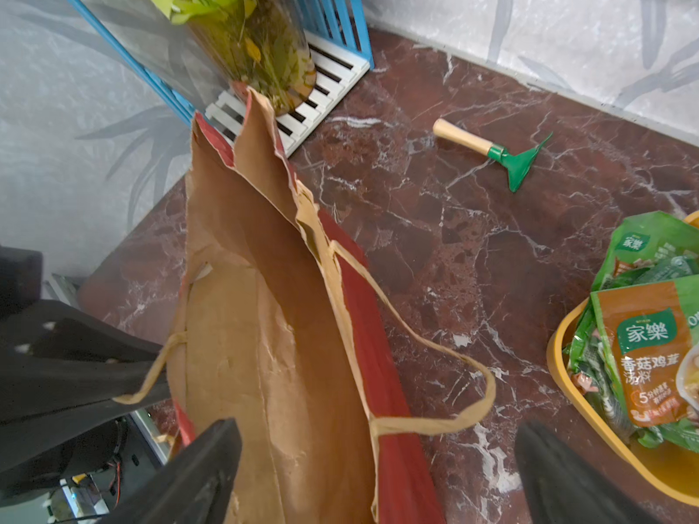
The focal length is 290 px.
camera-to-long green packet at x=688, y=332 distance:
9.8 in
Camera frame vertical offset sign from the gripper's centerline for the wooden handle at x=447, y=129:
up
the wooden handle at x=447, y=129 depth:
17.0 in
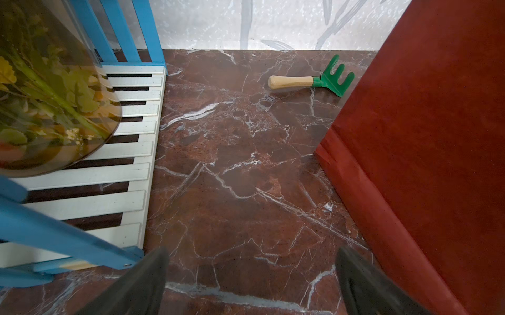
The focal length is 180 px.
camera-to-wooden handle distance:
12.3 in
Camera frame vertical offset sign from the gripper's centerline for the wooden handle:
up
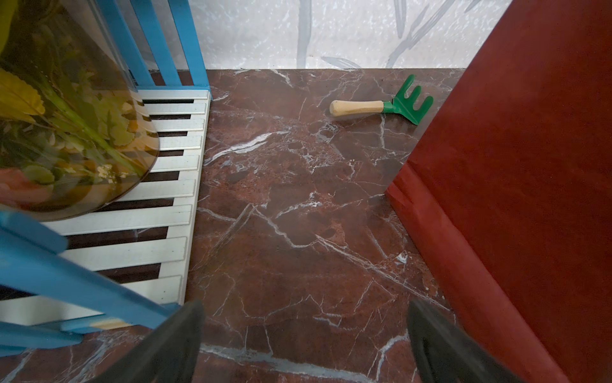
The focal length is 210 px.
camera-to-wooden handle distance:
12.5 in
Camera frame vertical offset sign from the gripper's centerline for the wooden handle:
up
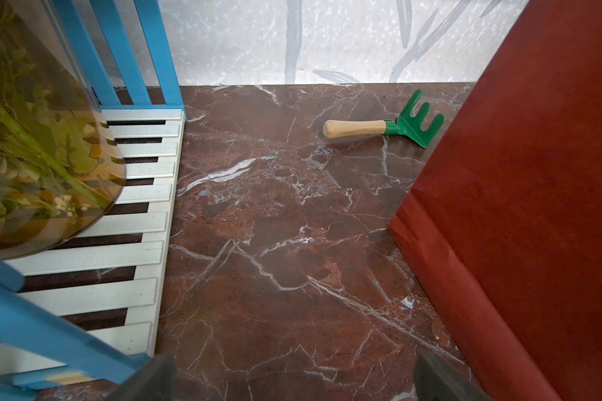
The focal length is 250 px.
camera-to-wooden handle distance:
12.7 in
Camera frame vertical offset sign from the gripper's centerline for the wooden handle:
up
